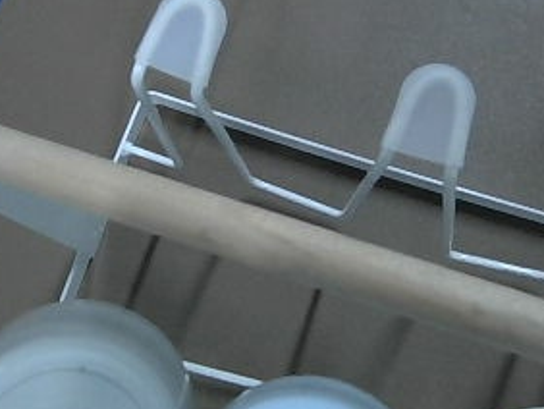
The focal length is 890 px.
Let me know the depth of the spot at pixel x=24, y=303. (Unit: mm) 381 millimeters, roughly.
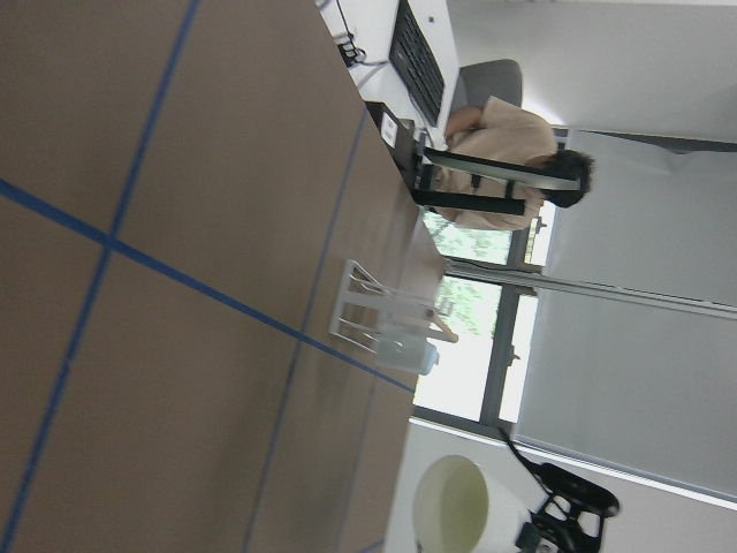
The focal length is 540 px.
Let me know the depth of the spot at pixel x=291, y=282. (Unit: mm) 718 millimeters, roughly.
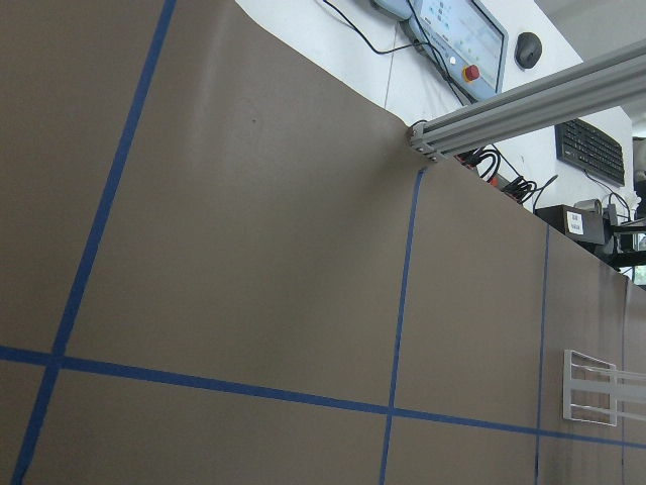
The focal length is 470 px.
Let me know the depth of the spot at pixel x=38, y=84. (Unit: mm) 392 millimeters, roughly.
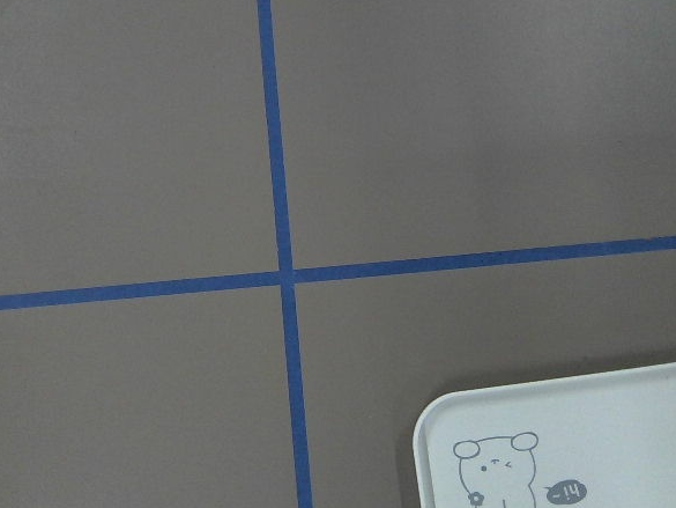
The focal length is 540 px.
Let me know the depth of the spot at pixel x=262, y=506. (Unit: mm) 365 millimeters, roughly.
